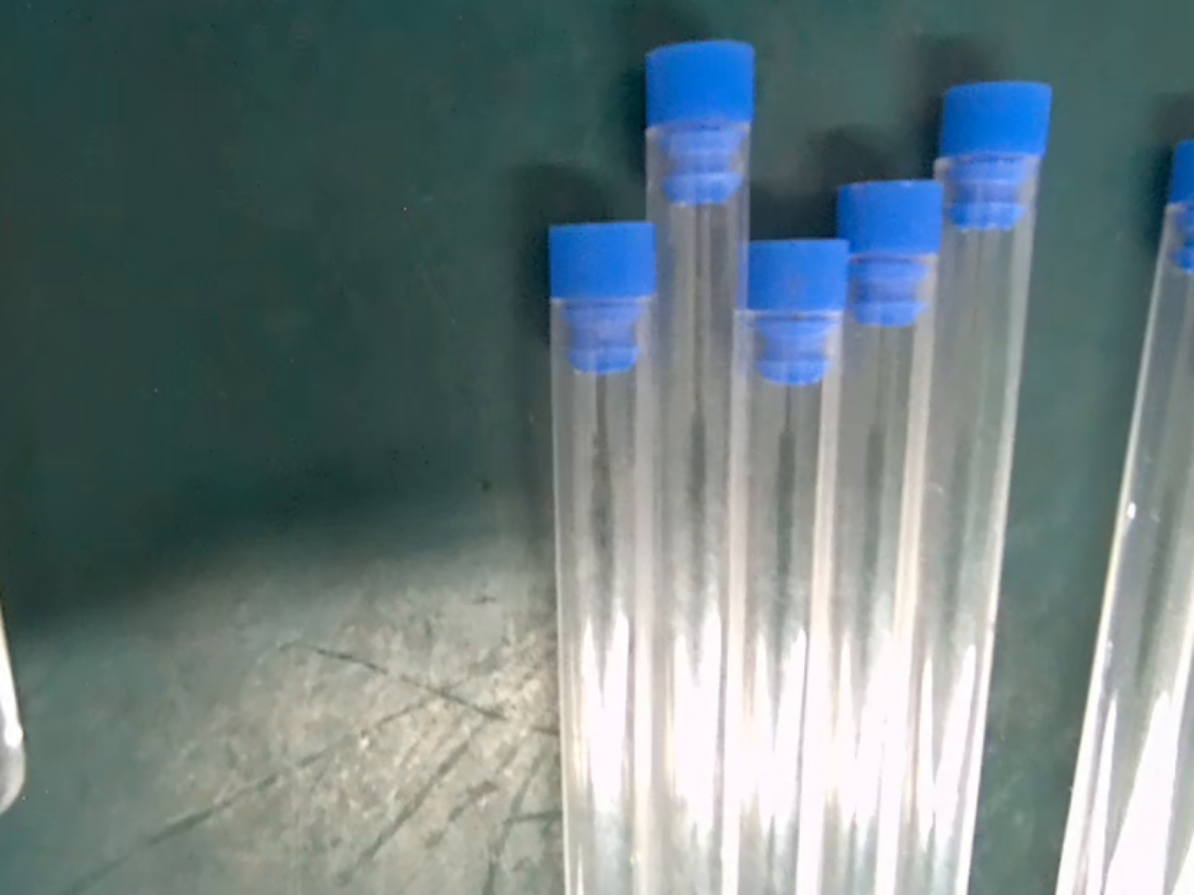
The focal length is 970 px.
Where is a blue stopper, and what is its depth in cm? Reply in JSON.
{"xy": [702, 74], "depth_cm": 13.6}
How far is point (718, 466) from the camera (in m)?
0.152
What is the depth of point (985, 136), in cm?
14.8
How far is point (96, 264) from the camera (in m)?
0.129
